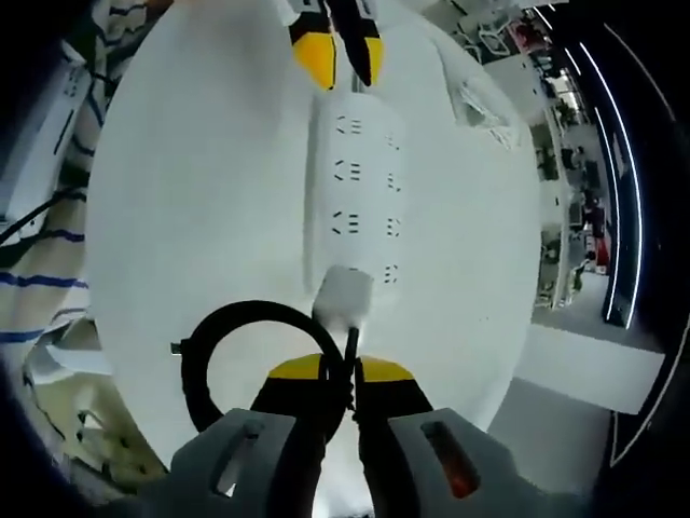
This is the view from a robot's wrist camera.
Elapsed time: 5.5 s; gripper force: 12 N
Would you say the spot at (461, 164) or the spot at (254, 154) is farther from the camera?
The spot at (461, 164)

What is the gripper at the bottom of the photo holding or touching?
It is holding the black cable attached to a white plug or charger.

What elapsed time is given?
The elapsed time given is 5.5 s.

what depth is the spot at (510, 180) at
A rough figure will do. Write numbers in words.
Forty-seven centimetres

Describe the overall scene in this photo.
A wide, fisheye view looks down on a white table with a white power strip lying on it. Grippers with yellow and black fingertips reach in from the top and bottom, and a black cable loops near the lower one. Striped fabric lies to the left, and a cluttered room with bright strip lights is visible to the right.

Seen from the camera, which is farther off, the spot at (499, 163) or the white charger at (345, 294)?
The spot at (499, 163)

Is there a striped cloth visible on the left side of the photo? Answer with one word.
Yes

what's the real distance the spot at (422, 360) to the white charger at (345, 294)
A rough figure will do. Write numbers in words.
Twenty-six centimetres

